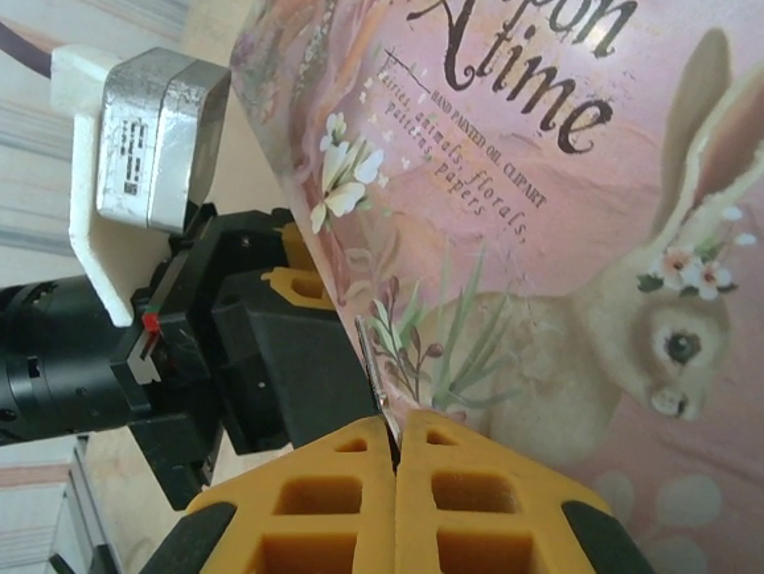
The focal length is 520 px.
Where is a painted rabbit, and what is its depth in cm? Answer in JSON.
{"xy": [647, 339], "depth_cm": 7.9}
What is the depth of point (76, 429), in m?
0.175
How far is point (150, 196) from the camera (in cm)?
14.0
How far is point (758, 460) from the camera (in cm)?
6.7
